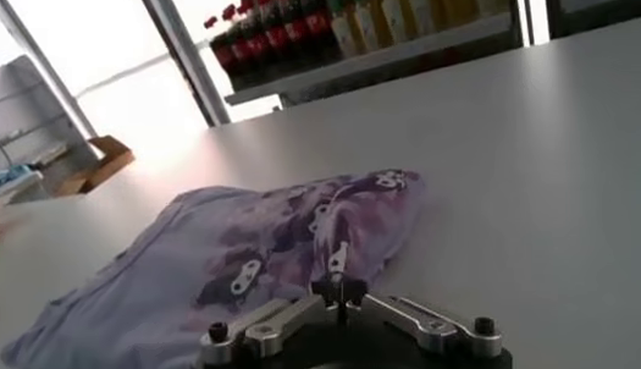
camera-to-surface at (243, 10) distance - 1.2 metres
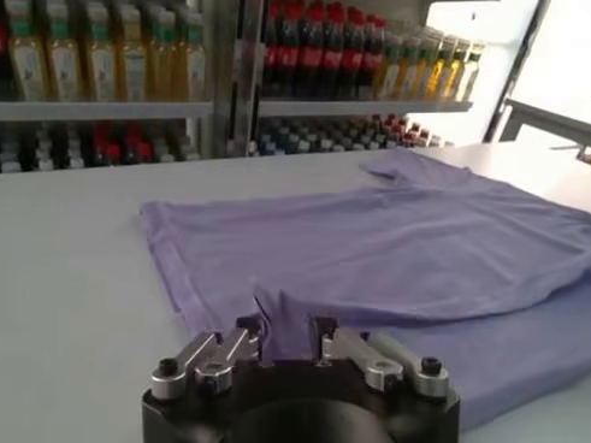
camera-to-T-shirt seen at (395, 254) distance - 0.4 metres
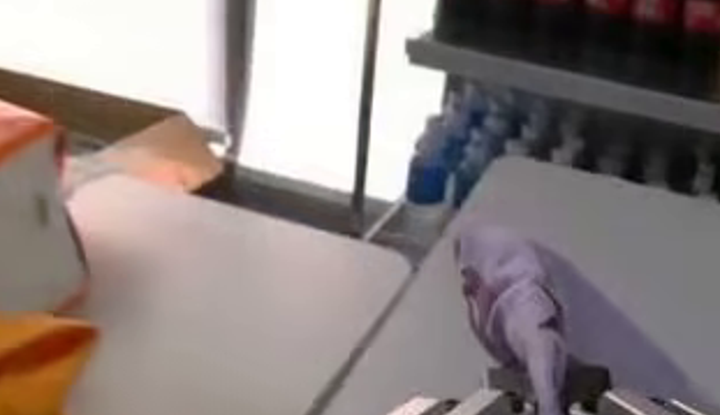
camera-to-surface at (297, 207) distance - 2.1 metres
